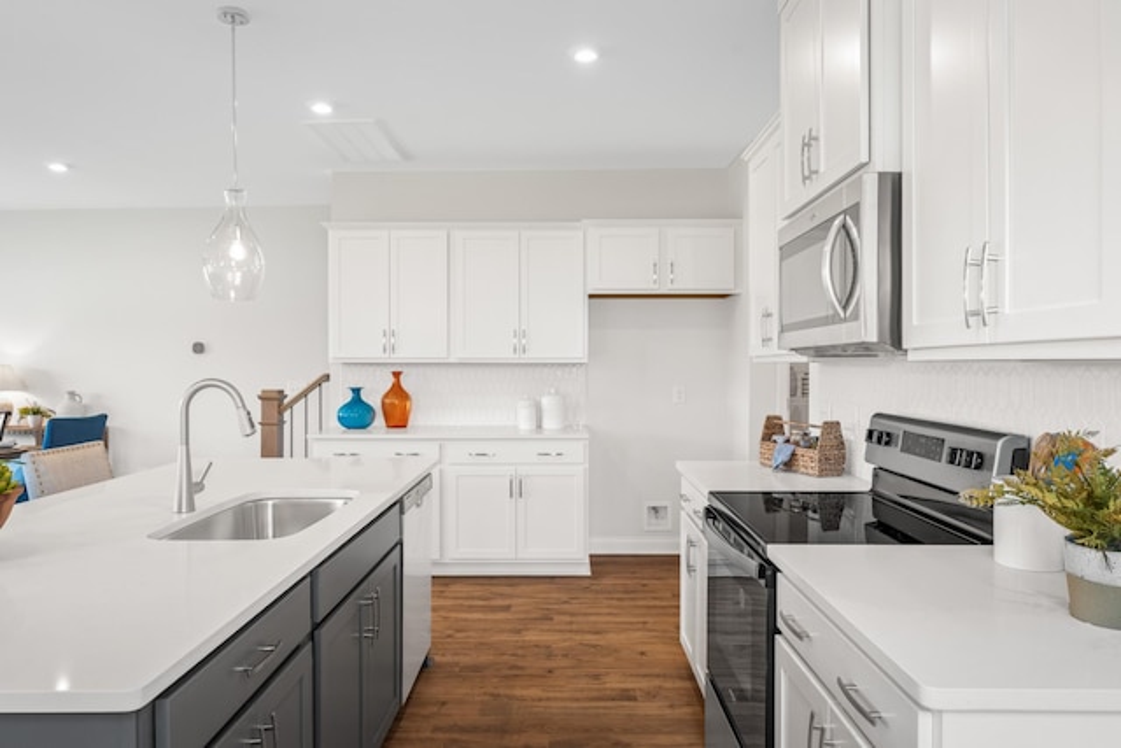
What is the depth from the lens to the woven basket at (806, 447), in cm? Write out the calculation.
Edges: (758, 442), (846, 451)
True span across the line of sight: about 33.1 cm
Apparent span = sqrt((846 - 758)^2 + (451 - 442)^2) = 88 px
Focal length: about 740 px
Distance = focal length * true span / apparent span = 740 * 33.1 / 88 = 278.3 cm
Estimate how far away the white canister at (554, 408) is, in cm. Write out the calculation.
Edges: (552, 390), (553, 431)
True span across the line of sight: about 26.9 cm
Apparent span = sqrt((553 - 552)^2 + (431 - 390)^2) = 41 px
Distance = focal length * true span / apparent span = 740 * 26.9 / 41 = 485.5 cm
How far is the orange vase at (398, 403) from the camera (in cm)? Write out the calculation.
Edges: (396, 370), (396, 429)
True span across the line of sight: about 39.1 cm
Apparent span = 429 - 370 = 59 px
Distance = focal length * true span / apparent span = 740 * 39.1 / 59 = 490.4 cm
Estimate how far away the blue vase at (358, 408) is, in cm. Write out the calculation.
Edges: (355, 386), (355, 430)
True span across the line of sight: about 28.7 cm
Apparent span = 430 - 386 = 44 px
Distance = focal length * true span / apparent span = 740 * 28.7 / 44 = 482.7 cm
